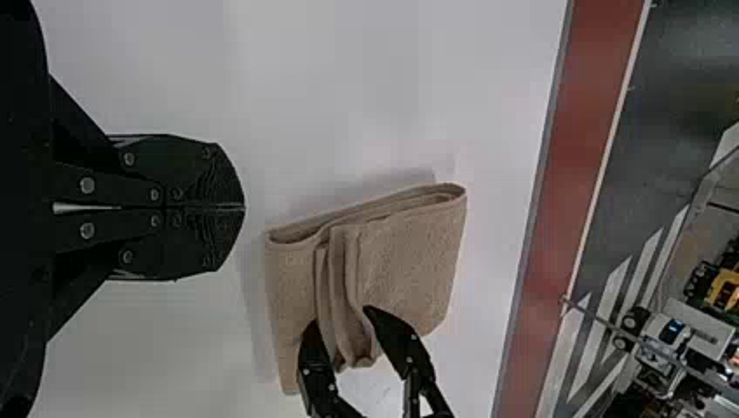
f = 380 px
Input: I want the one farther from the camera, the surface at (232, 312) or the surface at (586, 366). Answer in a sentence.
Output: Between the surface at (232, 312) and the surface at (586, 366), the object deeper in the scene is the surface at (586, 366).
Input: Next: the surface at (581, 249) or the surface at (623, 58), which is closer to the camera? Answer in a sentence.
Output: Of the surface at (581, 249) and the surface at (623, 58), the camera is closer to the surface at (623, 58).
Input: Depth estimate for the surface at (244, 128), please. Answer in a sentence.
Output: The image puts the surface at (244, 128) at a depth of 0.27 metres.
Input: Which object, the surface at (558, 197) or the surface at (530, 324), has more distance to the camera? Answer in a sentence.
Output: Of the surface at (558, 197) and the surface at (530, 324), the one sitting further away is the surface at (530, 324).
